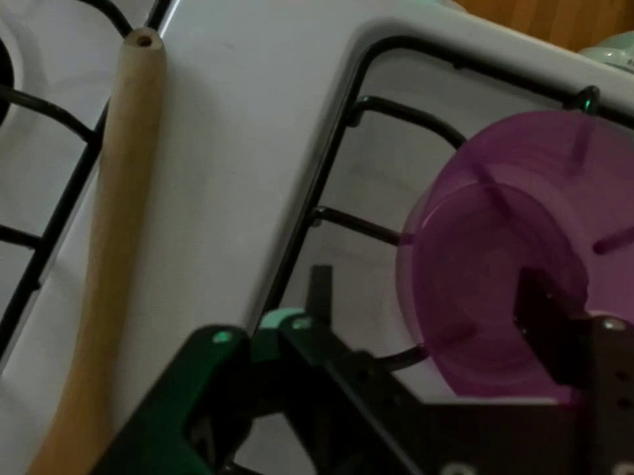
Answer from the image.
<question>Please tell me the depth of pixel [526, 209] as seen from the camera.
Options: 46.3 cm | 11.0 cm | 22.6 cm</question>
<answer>22.6 cm</answer>
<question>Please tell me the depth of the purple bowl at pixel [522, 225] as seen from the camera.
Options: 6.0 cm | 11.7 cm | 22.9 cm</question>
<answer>22.9 cm</answer>
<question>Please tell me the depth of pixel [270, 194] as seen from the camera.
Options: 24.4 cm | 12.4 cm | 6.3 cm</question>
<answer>24.4 cm</answer>
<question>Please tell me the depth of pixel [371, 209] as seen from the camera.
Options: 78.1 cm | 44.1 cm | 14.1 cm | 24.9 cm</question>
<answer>24.9 cm</answer>
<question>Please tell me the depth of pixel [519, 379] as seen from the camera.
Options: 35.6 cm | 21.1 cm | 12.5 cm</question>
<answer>21.1 cm</answer>
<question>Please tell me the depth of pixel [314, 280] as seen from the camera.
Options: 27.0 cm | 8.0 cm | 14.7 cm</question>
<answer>14.7 cm</answer>
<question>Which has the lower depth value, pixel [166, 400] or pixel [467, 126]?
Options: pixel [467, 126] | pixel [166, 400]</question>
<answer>pixel [166, 400]</answer>
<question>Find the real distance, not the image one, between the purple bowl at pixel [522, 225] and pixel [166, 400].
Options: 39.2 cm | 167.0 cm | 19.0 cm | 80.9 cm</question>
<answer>19.0 cm</answer>
